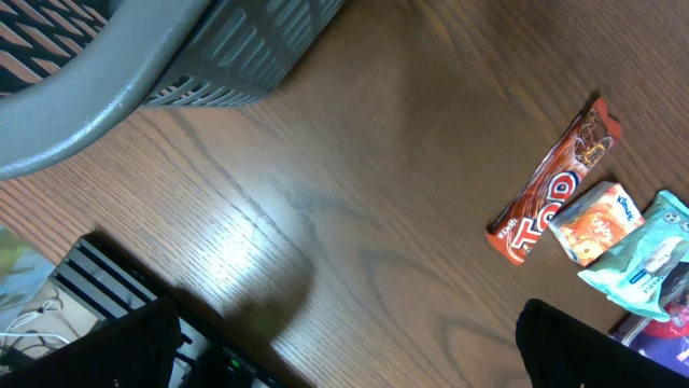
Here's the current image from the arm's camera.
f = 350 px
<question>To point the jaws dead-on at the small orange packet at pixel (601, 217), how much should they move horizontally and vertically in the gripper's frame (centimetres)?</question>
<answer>Aligning the claw with the small orange packet at pixel (601, 217) in the end effector's frame takes 24.5 cm right and 9.4 cm down.</answer>
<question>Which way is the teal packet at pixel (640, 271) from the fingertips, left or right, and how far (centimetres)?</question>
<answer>28.2 cm right, approximately.</answer>
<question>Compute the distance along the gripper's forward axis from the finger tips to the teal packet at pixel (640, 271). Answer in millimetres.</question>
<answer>Around 197 mm forward.</answer>
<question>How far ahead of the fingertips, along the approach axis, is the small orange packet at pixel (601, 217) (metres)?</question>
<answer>Something like 0.220 m.</answer>
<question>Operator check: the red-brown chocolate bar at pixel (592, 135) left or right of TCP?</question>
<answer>I'd say right.</answer>
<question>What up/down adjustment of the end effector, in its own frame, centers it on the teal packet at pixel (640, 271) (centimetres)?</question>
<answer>The gripper's vertical error to the teal packet at pixel (640, 271), expressed in its own frame, is 14.0 cm down.</answer>
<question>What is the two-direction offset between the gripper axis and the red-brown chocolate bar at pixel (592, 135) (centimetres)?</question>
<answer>Aligning the claw with the red-brown chocolate bar at pixel (592, 135) in the gripper's own frame takes 23.8 cm right and 2.4 cm down.</answer>
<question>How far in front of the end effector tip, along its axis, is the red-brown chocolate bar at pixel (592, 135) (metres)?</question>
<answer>The red-brown chocolate bar at pixel (592, 135) is 0.257 m ahead.</answer>
